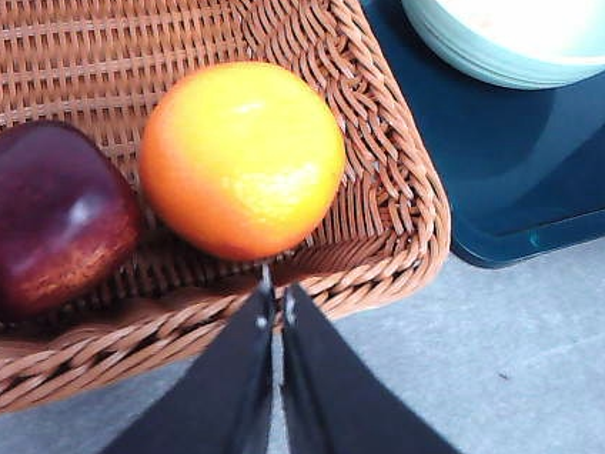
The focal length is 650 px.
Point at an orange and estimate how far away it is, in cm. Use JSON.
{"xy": [241, 157], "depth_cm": 22.0}
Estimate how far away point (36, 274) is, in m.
0.199
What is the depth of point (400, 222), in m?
0.239
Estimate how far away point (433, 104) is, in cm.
33.7
